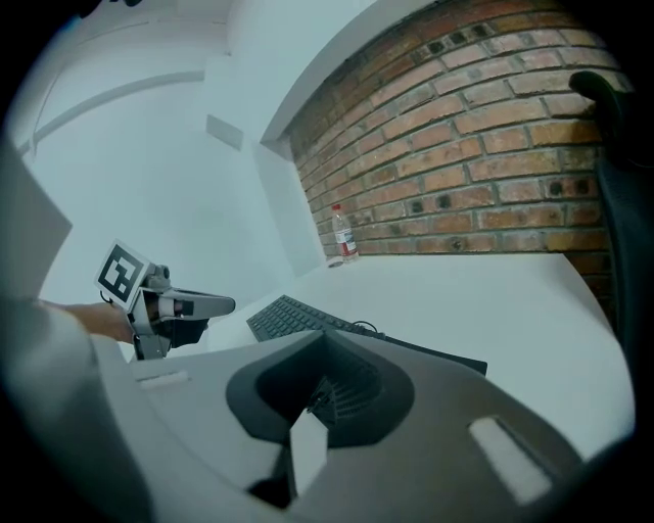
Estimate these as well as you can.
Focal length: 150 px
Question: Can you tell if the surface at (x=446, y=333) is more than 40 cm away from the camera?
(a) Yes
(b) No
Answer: (b)

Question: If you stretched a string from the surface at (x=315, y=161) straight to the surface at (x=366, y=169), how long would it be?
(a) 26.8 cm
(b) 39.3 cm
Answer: (a)

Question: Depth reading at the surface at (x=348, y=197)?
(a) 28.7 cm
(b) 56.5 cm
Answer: (b)

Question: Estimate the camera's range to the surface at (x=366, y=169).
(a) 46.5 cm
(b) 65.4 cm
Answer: (a)

